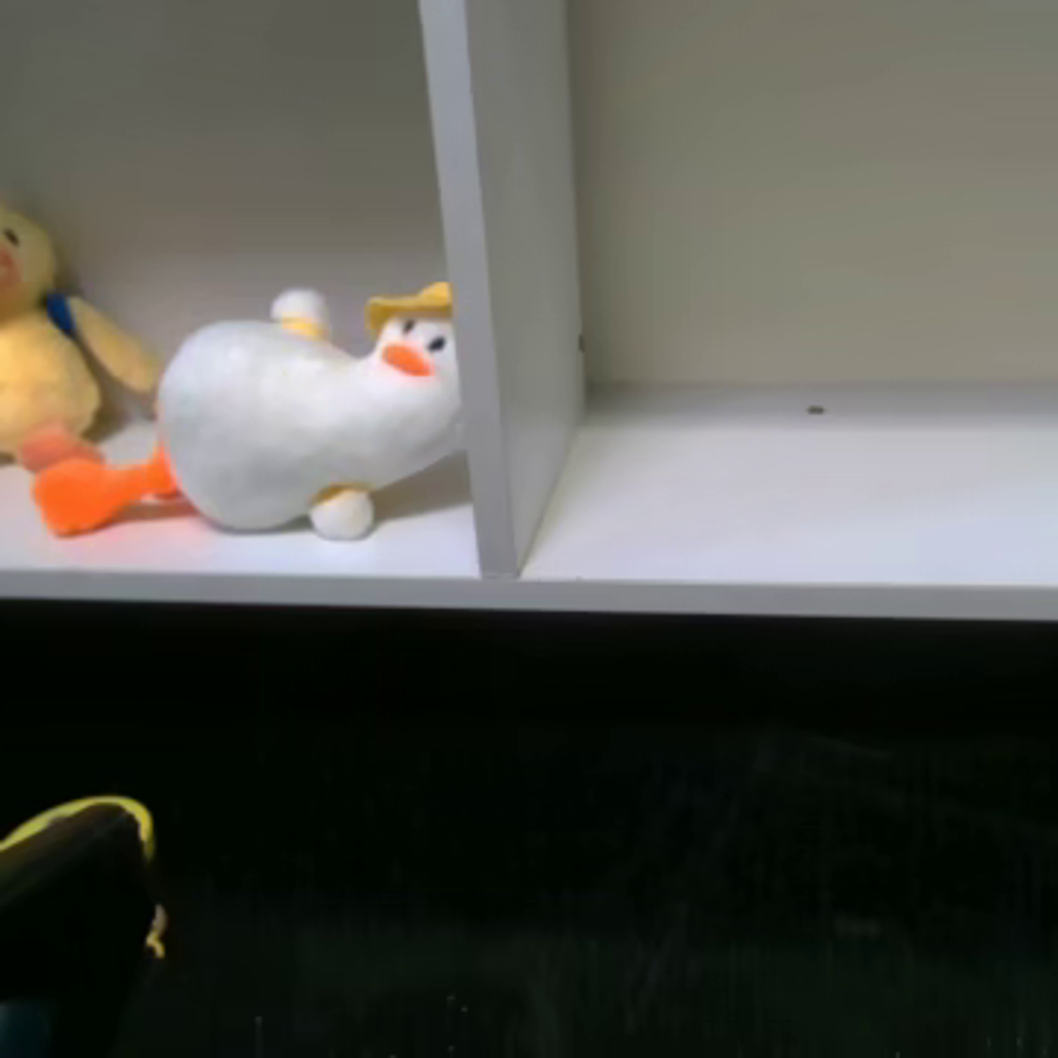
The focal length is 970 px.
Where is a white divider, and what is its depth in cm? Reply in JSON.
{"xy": [489, 210], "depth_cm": 28.1}
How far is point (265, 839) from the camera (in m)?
0.343
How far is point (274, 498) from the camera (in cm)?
34.7
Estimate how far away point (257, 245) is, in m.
0.454
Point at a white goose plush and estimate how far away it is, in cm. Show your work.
Location: (301, 424)
Edge pixels: (239, 321), (251, 527)
Apparent size = √((251 - 239)² + (527 - 321)²) = 206 px
Physical size ≈ 7.4 cm
Depth = focal length × physical size / apparent size = 970 × 7.4 / 206 = 34.8 cm
